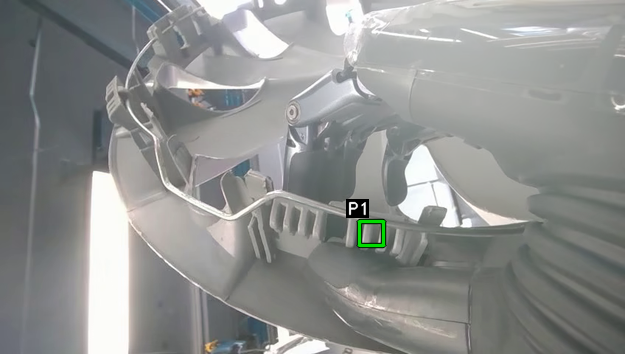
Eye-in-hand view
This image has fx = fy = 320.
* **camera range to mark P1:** 11.3 cm.
